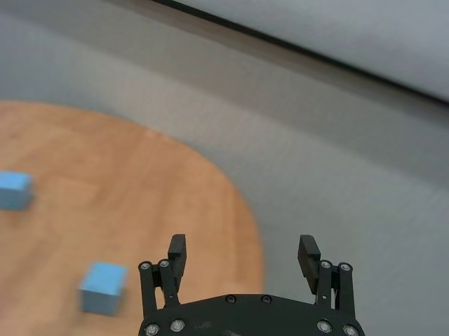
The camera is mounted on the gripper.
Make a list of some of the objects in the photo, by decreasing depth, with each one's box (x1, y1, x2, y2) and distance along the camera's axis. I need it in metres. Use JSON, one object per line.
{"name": "blue cube", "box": [0, 171, 32, 210], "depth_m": 0.300}
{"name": "blue cube", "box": [79, 262, 128, 315], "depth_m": 0.232}

